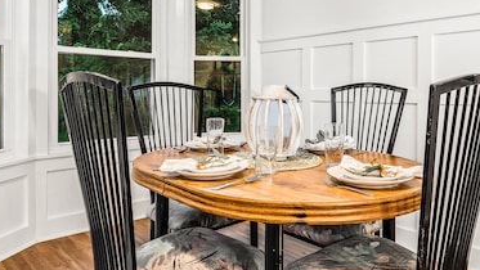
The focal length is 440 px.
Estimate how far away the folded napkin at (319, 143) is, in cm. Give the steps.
Edges: (303, 143), (355, 143)
Physical size ≈ 23.5 cm
Apparent size = 355 − 303 = 52 px
Depth = focal length × physical size / apparent size = 440 × 23.5 / 52 = 198.8 cm
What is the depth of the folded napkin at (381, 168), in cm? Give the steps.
Edges: (340, 163), (422, 175)
Physical size ≈ 25.0 cm
Apparent size = √((422 − 340)² + (175 − 163)²) = 83 px
Depth = focal length × physical size / apparent size = 440 × 25.0 / 83 = 132.5 cm
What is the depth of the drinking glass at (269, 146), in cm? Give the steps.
Edges: (269, 124), (265, 175)
Physical size ≈ 16.8 cm
Apparent size = √((269 − 265)² + (175 − 124)²) = 51 px
Depth = focal length × physical size / apparent size = 440 × 16.8 / 51 = 144.9 cm
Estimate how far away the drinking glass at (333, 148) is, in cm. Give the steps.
Edges: (332, 122), (336, 165)
Physical size ≈ 17.6 cm
Apparent size = √((336 − 332)² + (165 − 122)²) = 43 px
Depth = focal length × physical size / apparent size = 440 × 17.6 / 43 = 180.1 cm
